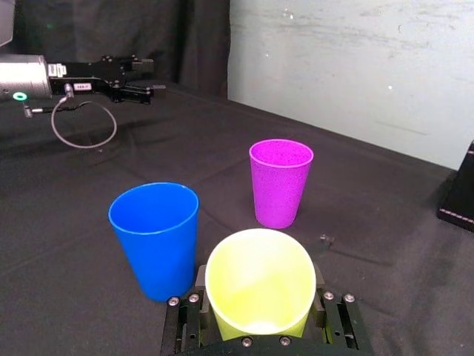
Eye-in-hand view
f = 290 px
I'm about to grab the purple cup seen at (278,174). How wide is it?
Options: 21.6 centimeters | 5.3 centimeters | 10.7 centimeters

5.3 centimeters

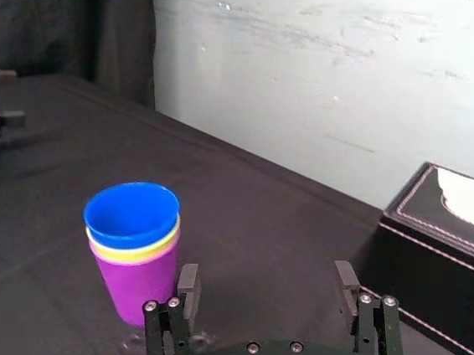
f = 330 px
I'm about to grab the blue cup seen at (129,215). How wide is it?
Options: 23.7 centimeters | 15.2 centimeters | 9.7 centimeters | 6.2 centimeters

6.2 centimeters

